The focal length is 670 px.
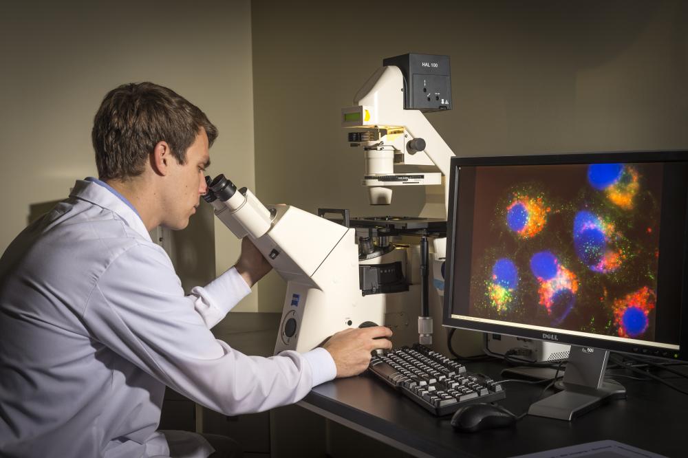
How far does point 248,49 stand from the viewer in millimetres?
3209

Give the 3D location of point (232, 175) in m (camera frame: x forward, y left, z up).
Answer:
(3.20, 0.53, 0.25)

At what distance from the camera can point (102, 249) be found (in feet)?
3.81

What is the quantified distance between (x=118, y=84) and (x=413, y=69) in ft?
5.04

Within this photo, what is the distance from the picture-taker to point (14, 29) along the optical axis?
260 centimetres

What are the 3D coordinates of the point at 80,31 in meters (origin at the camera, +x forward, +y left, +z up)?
(2.74, 1.07, 0.80)

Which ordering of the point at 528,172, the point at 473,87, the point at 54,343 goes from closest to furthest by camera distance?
the point at 54,343 < the point at 528,172 < the point at 473,87

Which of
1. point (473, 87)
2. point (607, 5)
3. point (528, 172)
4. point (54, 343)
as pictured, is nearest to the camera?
point (54, 343)

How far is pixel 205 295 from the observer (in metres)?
1.72

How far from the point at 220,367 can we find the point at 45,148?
1.89 metres

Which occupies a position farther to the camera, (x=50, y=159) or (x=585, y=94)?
(x=50, y=159)

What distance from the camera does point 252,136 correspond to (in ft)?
10.7

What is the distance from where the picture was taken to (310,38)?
2.94m

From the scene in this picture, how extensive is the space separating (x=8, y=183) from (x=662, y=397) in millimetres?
2407

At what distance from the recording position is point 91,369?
3.93 ft

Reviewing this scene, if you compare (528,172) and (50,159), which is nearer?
(528,172)

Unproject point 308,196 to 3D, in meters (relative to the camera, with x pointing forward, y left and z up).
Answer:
(3.01, 0.16, 0.15)

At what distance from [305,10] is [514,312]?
6.58 ft

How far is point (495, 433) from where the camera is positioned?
1144 mm

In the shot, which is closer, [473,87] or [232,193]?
[232,193]

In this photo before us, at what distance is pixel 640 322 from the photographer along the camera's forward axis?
48.3 inches

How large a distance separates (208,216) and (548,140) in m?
1.38

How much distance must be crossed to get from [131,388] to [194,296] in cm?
50
